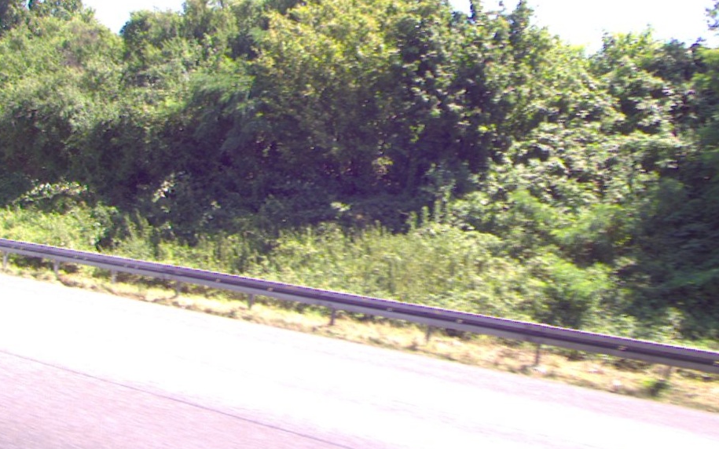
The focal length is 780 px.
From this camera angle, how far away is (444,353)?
1314cm

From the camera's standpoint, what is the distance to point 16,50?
35.6 m

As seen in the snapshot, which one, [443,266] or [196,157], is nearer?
[443,266]

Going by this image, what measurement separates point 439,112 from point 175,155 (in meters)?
8.77

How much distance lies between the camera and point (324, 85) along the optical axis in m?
22.1

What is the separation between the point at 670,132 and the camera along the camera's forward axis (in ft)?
71.2

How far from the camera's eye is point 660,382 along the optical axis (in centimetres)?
1177

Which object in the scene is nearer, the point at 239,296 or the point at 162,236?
the point at 239,296

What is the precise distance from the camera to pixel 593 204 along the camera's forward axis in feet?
64.6

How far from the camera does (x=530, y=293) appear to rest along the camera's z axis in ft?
51.8

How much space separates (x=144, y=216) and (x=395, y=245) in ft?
27.6

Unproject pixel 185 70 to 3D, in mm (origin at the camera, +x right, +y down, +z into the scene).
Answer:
(-6200, -5248, 27469)

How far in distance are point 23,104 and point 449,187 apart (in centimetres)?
1520

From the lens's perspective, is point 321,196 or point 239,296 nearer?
point 239,296

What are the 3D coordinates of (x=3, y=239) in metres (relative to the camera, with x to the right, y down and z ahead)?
(-10.70, 0.42, 22.93)

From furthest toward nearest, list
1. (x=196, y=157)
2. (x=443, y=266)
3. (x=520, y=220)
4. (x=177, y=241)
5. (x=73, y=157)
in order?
(x=73, y=157), (x=196, y=157), (x=177, y=241), (x=520, y=220), (x=443, y=266)

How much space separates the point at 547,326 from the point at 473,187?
6070 mm

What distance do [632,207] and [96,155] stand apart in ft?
54.8

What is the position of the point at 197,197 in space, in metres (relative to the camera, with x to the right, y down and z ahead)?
(-4.71, -0.74, 22.39)

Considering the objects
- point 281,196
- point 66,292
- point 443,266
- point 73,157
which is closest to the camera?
point 66,292

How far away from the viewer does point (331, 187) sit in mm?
22035

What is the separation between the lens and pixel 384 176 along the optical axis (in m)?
23.2

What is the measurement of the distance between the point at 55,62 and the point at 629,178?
22.4 m
